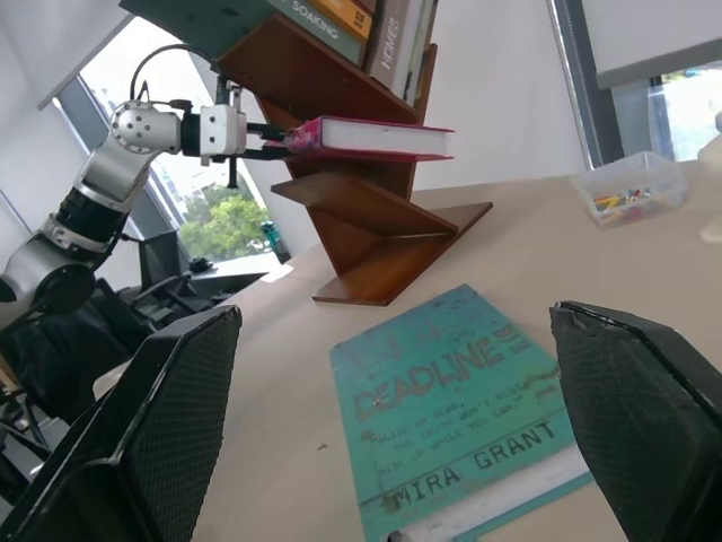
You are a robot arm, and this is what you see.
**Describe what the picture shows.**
A tilted view of a table with a teal book lying on it, a wooden shelf holding several books, a robot arm gripping a pink-covered book at the shelf, and a clear plastic box of small colourful items near the windows.

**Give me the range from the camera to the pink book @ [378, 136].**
48.6 cm

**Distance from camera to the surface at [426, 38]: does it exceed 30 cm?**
yes

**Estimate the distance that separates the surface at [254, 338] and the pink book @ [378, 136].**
35.8 cm

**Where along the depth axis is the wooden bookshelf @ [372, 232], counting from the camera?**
75.7 cm

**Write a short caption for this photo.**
A robot arm handles a book at a small wooden shelf on a table.

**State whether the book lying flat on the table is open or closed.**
Closed

